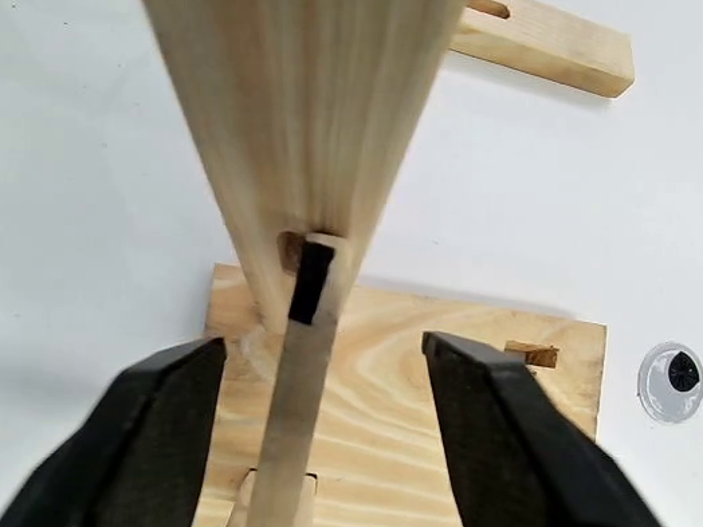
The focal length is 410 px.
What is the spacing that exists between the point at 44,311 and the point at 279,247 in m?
0.152

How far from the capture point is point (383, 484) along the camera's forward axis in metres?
0.181

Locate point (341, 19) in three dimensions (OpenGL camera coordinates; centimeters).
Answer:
(-0.1, 2.9, -5.1)

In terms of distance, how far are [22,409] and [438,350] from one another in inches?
7.53

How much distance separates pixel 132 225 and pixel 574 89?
10.95 inches

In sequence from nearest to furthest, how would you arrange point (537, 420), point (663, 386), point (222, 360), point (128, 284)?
point (537, 420)
point (222, 360)
point (128, 284)
point (663, 386)

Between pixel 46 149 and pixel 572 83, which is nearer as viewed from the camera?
pixel 46 149

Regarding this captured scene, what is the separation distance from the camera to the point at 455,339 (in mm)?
92

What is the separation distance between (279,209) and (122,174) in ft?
0.498

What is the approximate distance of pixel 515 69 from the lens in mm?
260

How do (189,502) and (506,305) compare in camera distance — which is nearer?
(189,502)

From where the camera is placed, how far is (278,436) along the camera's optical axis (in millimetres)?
76

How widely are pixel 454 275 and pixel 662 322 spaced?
0.153 m

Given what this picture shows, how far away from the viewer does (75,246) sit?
0.613 ft

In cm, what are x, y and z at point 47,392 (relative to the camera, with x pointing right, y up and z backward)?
(-13.7, -5.8, -17.6)

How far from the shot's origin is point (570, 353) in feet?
0.696

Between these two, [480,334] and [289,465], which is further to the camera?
[480,334]

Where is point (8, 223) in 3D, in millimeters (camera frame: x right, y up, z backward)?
(-156, 18, -183)

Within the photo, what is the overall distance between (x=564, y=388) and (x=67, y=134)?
0.895 ft

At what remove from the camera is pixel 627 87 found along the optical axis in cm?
26.9

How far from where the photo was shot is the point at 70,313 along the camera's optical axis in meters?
0.182

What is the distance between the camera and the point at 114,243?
0.624 ft

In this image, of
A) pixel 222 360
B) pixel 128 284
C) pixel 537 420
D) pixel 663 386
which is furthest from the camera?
pixel 663 386
